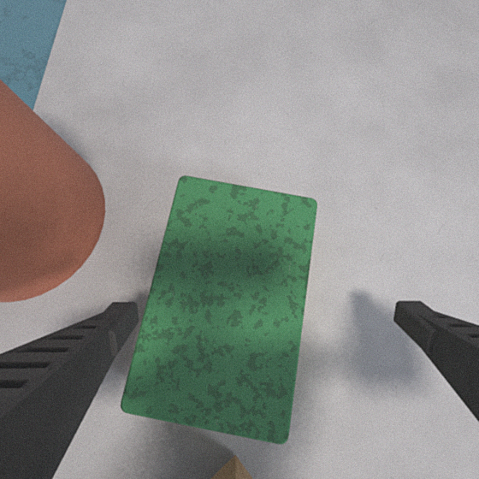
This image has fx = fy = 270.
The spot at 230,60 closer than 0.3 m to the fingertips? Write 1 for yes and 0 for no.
1
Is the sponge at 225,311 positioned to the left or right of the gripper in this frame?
Left
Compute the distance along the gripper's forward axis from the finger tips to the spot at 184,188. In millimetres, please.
30 mm
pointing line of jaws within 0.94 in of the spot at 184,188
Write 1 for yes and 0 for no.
0
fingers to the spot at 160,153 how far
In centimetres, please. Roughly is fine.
11 cm
